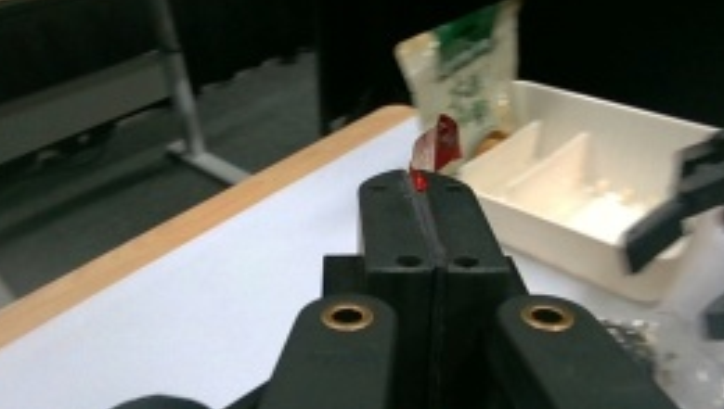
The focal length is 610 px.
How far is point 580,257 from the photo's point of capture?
1.522 feet

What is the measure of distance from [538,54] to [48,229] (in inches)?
57.99

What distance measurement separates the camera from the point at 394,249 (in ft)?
0.304

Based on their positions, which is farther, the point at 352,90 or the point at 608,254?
the point at 352,90

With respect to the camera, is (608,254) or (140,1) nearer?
(608,254)

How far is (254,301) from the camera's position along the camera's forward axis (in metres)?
0.484

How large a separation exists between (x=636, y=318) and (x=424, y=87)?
24.3 centimetres

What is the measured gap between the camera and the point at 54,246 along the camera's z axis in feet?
5.717

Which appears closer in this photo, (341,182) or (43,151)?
(341,182)

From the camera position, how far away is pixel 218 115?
2478 millimetres

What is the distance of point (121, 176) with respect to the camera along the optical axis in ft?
6.816

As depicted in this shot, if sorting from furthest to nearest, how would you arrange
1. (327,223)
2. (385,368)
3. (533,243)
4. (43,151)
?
(43,151) > (327,223) > (533,243) > (385,368)

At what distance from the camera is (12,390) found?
1.374ft

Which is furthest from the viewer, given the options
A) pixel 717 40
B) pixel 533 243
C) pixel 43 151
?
pixel 43 151

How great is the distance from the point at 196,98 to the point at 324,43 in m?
1.153

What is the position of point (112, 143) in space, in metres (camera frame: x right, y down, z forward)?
(-0.937, -0.227, 2.305)

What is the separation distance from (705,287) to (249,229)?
0.393m

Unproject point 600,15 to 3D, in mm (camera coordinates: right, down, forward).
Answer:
(423, -334, 1091)

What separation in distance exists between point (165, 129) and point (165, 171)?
13.85 inches

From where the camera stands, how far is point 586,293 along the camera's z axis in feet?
1.521

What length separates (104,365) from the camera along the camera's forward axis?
1.426ft

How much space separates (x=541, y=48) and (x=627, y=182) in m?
0.724

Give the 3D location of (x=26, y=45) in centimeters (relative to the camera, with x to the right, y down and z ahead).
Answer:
(-107.9, -50.7, 199.1)
